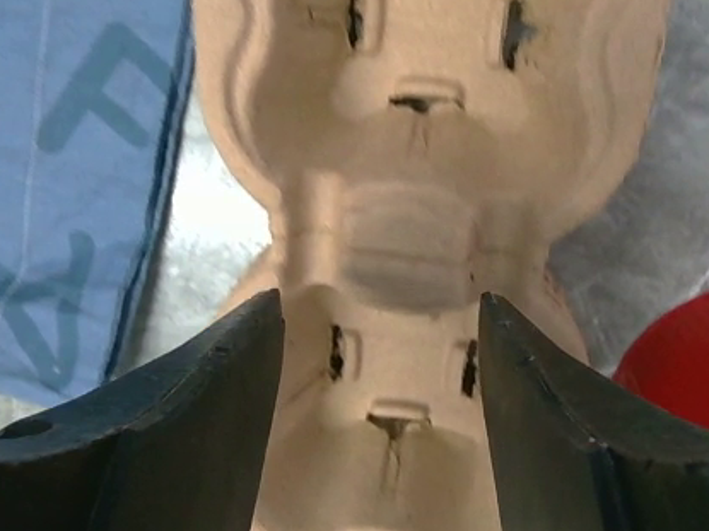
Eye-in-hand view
Input: Can you see whether the spot at (89, 402) or the spot at (410, 180) is farther from the camera?
Output: the spot at (410, 180)
Input: Can you see whether the spot at (520, 190) or the spot at (706, 258) is farther from the camera?
Output: the spot at (706, 258)
Input: Can you see whether the spot at (383, 270) or the spot at (151, 4) is farther from the camera?
Output: the spot at (151, 4)
Input: Does the spot at (301, 253) lie beyond 40 cm of the camera?
Output: no
Input: How far is it from the spot at (301, 253) over to the spot at (706, 258) (cm)?
Output: approximately 14.5 cm
Input: Measure the spot at (383, 270) to the spot at (151, 4), straight line. Measure in cm.
Output: approximately 12.3 cm
